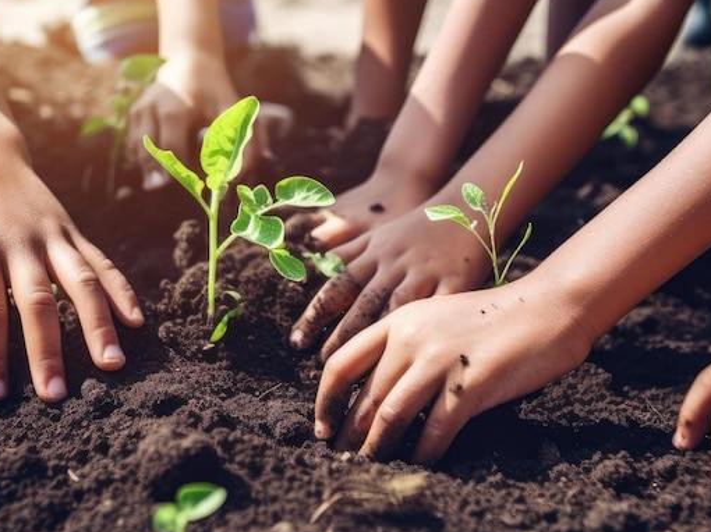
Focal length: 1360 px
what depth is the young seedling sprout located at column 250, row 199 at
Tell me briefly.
It's 68 cm away.
